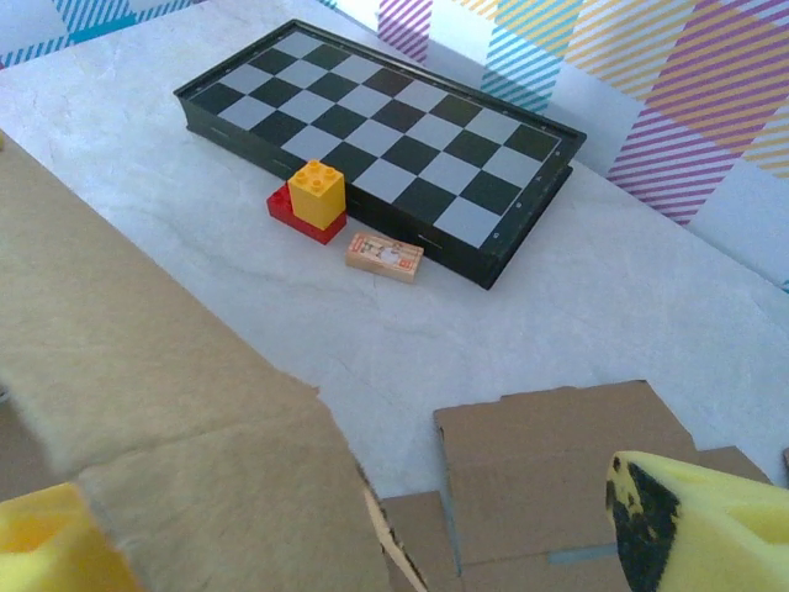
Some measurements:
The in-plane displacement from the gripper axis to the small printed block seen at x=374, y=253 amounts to 15 millimetres left and 70 millimetres down.
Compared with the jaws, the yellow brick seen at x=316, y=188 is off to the left.
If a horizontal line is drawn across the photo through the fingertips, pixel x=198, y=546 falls below it.
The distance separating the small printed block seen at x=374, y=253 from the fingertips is 312 millimetres.
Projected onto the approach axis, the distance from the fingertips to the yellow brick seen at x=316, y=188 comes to 303 millimetres.
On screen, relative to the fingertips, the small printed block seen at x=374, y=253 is higher.
